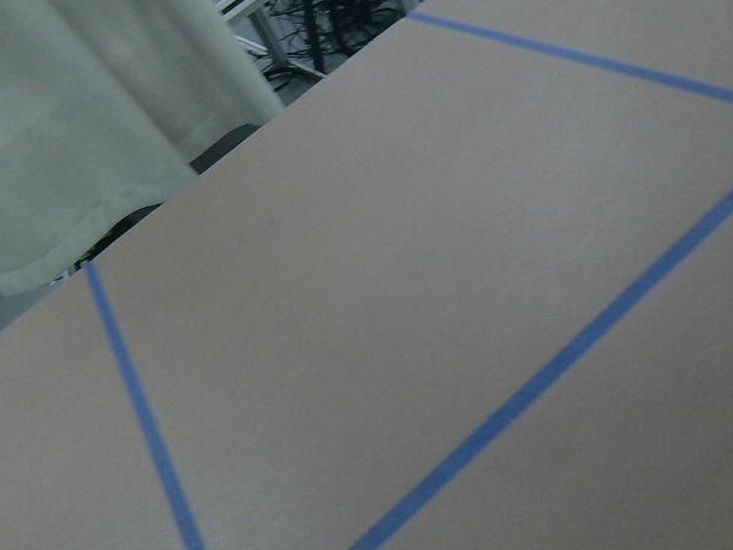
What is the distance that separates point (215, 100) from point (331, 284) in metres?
0.83

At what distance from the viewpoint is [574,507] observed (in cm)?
24.2

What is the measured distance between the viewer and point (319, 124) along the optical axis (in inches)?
20.57

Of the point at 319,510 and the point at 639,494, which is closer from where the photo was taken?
the point at 639,494

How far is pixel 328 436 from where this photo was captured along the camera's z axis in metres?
0.31

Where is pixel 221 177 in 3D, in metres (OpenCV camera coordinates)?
(-0.139, -0.094, 0.536)

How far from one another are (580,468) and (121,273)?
417mm

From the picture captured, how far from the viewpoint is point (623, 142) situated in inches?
14.05

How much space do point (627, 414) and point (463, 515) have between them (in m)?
0.09

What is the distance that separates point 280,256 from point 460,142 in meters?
0.16

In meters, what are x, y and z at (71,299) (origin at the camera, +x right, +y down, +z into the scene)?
(-0.270, 0.023, 0.511)

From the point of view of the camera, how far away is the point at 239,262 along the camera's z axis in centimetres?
44.5

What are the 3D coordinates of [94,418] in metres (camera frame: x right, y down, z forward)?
(-0.196, 0.104, 0.403)

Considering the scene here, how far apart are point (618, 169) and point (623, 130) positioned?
1.44 inches

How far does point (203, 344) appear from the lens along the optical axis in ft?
1.32

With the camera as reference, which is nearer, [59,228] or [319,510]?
[319,510]

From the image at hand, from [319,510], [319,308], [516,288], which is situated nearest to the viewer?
[319,510]

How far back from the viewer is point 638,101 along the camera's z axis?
37.3 centimetres

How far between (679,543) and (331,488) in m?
0.16

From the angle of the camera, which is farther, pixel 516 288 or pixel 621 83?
pixel 621 83

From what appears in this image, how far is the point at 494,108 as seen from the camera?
43.0 cm

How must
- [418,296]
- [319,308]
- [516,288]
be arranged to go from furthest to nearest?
[319,308] → [418,296] → [516,288]

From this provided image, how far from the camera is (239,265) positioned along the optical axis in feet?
1.45
